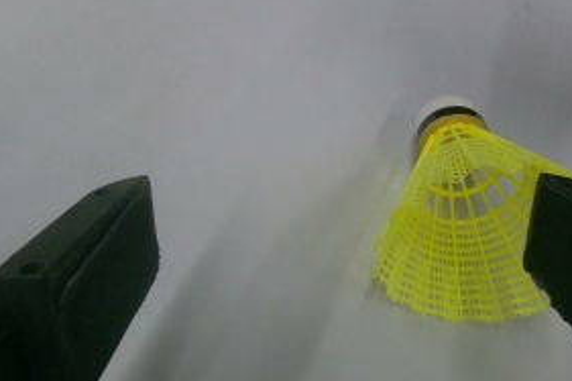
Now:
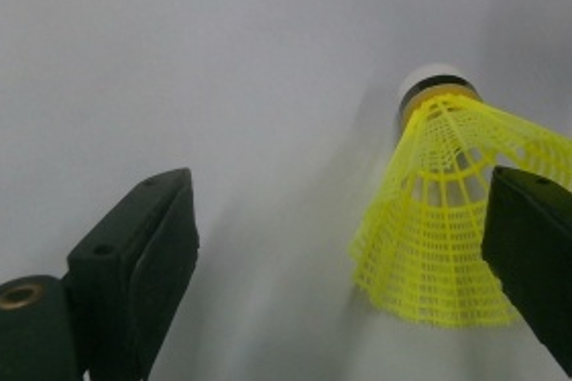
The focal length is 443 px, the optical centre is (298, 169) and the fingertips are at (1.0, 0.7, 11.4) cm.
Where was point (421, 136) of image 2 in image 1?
[437, 157]
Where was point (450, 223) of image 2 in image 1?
[457, 233]
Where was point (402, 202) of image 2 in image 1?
[417, 212]
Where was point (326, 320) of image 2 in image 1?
[342, 310]
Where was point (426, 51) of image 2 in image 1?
[442, 84]
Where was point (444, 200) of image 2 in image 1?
[452, 214]
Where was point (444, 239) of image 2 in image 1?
[451, 247]
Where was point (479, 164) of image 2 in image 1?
[484, 184]
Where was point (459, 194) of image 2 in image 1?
[465, 209]
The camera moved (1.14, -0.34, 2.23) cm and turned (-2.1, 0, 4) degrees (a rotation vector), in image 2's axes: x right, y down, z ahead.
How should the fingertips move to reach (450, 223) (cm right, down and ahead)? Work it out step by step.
Same point in image 1: (457, 233)
Lens distortion: small
With the camera's turn undone = (457, 233) rotated by (2.1, 0, -4) degrees = (460, 205)
Shift in y = 205 - 223 = -18 px
Pixels from centre = 205 - 169 = 36 px
Depth = (focal length * move down - pixels from centre * move ahead) / shift = (443 * (-0.34) - 36 * 2.23) / (-18) = (-150.62 - 80.28) / (-18) = -230.9 / (-18) = 12.8 cm
Right of the camera = (x - centre x) * depth / focal length = (450 - 298) * 12.8 / 443 = 4.4 cm
Down from the camera = (y - centre y) * depth / focal length = (223 - 169) * 12.8 / 443 = 1.6 cm
From the fingertips = (right, down, depth) - fingertips = (4.4, 1.6, 12.8) - (1.0, 0.7, 11.4) = (3.4, 0.9, 1.4) cm
Would closing now pinch that exact spot? maybe
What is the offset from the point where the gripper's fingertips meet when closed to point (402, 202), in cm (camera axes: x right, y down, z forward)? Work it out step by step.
Same point in image 1: (417, 212)
Lens distortion: small, but the shift is too small to rely on once the turn is undone
Depth: about 13.6 cm
Right of the camera = (x - centre x) * depth / focal length = (402 - 298) * 13.6 / 443 = 3.2 cm
Down from the camera = (y - centre y) * depth / focal length = (202 - 169) * 13.6 / 443 = 1.0 cm
From the fingertips = (right, down, depth) - fingertips = (3.2, 1.0, 13.6) - (1.0, 0.7, 11.4) = (2.2, 0.3, 2.2) cm
Would closing now pinch that exact spot? no
